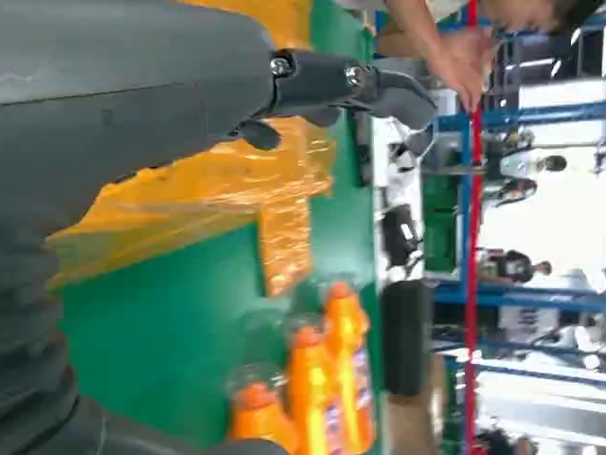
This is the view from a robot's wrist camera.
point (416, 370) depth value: 92.7 centimeters
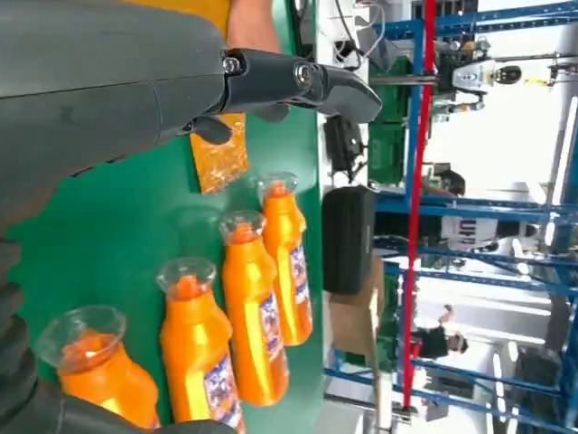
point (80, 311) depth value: 30.8 centimeters
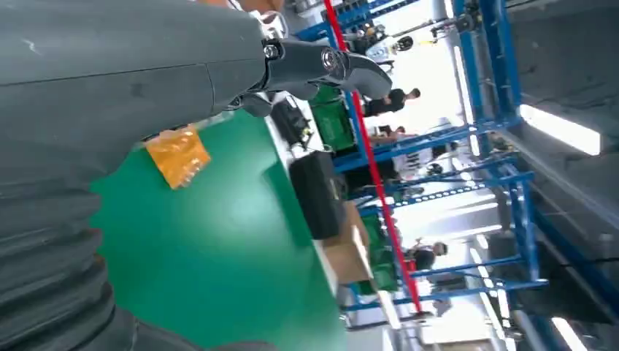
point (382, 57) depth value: 354.8 centimeters
